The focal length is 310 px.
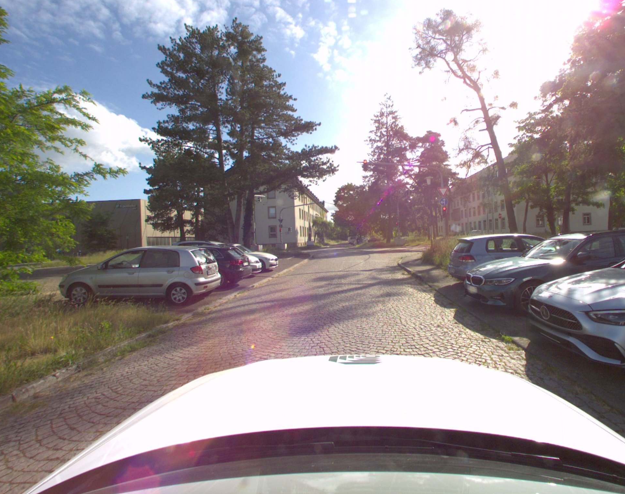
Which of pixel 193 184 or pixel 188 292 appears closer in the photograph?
pixel 188 292

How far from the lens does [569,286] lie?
370 centimetres

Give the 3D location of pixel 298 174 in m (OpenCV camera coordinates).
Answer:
(-1.00, -5.84, 25.90)

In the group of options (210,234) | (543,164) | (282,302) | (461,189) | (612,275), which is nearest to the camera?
(612,275)

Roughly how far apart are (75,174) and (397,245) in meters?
38.8

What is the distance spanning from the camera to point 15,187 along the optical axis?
802 cm

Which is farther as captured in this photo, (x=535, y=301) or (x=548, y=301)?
(x=535, y=301)

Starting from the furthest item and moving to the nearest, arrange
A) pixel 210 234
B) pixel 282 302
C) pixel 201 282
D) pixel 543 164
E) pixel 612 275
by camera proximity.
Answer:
pixel 210 234 → pixel 543 164 → pixel 201 282 → pixel 282 302 → pixel 612 275

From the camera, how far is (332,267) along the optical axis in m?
16.6

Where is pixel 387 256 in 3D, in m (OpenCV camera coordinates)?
(5.97, 0.73, 24.11)

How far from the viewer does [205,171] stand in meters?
25.2

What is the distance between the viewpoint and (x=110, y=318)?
638cm

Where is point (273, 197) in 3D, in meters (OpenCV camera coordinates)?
(-7.57, -9.84, 64.37)

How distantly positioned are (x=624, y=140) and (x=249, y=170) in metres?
22.9

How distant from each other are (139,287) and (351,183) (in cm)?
6005

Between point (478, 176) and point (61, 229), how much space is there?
2832 cm

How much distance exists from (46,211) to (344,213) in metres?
59.0

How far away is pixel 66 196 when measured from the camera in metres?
8.39

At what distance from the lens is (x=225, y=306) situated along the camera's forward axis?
8384 mm

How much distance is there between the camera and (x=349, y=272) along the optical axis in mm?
13867

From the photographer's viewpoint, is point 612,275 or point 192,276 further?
point 192,276

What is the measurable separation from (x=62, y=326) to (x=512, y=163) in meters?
35.5

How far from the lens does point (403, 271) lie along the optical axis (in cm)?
1317
